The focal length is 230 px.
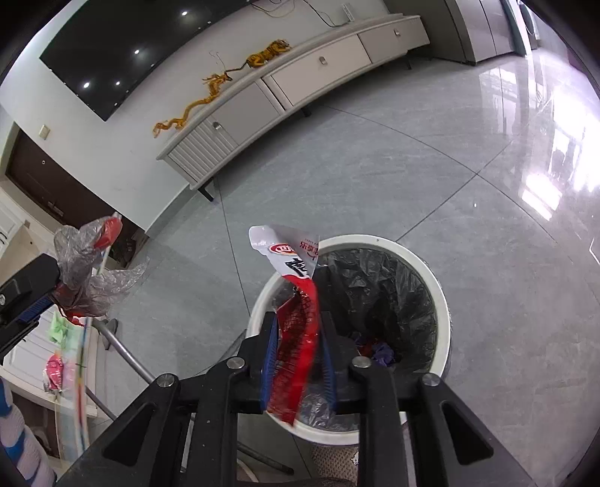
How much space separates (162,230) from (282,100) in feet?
3.85

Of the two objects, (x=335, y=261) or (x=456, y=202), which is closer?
(x=335, y=261)

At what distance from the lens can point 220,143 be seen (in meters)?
0.98

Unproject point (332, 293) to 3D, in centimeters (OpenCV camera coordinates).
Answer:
(5.1, 4.6, 32.2)

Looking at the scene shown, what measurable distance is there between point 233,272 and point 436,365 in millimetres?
724

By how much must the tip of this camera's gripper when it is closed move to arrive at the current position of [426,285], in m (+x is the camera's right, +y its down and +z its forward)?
(0.133, -0.012, 0.082)

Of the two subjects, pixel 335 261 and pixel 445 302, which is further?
pixel 335 261

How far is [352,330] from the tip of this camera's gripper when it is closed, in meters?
0.25

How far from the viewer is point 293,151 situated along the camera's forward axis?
999 mm

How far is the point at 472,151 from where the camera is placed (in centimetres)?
51.3

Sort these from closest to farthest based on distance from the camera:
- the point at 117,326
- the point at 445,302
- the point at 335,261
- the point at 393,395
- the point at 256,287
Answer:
1. the point at 393,395
2. the point at 445,302
3. the point at 335,261
4. the point at 256,287
5. the point at 117,326

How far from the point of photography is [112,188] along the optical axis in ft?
3.67

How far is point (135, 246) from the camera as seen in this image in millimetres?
1723

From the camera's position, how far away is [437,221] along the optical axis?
1.627 feet

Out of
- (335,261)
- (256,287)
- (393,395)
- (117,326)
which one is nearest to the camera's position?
(393,395)

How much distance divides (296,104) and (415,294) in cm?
113.5

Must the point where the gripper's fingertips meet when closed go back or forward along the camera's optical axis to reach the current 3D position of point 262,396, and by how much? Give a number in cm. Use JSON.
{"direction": "back", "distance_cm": 6.5}

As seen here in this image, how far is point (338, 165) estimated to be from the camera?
0.79 m

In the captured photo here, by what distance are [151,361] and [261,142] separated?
1313 mm

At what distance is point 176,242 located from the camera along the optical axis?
1206mm

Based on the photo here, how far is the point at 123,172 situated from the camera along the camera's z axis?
3.574ft

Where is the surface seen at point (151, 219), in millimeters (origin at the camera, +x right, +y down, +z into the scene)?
(-1044, -303, 1412)

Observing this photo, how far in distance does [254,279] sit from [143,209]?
1193 mm

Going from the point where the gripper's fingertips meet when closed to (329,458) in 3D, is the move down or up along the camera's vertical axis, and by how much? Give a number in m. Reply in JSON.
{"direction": "down", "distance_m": 0.325}

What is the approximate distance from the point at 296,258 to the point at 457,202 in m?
0.57

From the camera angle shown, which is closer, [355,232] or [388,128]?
[355,232]

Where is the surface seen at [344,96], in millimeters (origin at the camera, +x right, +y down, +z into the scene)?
(279, -943, 1056)
